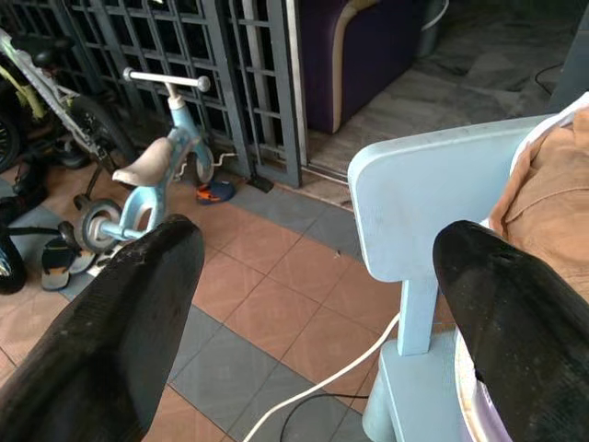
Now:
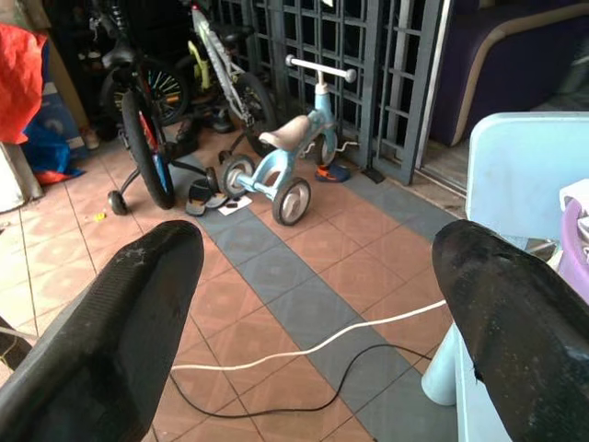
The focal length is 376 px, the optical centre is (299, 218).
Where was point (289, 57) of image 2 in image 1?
[127, 71]
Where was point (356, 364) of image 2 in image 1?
[289, 423]
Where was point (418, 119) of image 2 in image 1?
[291, 116]
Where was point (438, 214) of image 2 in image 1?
[336, 213]
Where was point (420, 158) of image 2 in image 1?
[304, 155]
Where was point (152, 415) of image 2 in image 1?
on the gripper
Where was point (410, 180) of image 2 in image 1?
[300, 182]
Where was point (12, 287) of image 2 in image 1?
out of view
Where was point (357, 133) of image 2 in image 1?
[231, 143]
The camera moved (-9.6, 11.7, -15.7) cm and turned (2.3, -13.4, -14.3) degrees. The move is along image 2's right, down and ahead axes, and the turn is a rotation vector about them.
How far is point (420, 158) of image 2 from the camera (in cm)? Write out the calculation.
Match in image 1: (304, 155)
Lens distortion: small
Corrected for the turn = (304, 155) rotated by (-2.3, 13.4, 14.3) degrees = (407, 183)
Shift in y = 183 - 158 = 25 px
Pixels from centre = 183 - 218 = -35 px
Depth = (focal length * move down - pixels from centre * move ahead) / shift = (376 * 11.7 - (-35) * (-15.7)) / 25 = (4399.2 - 549.5) / 25 = 3849.7 / 25 = 154.0 cm
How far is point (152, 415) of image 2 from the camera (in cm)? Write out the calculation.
Match in image 1: it moves with the camera, so can't triangulate
Estimated depth: about 7.3 cm
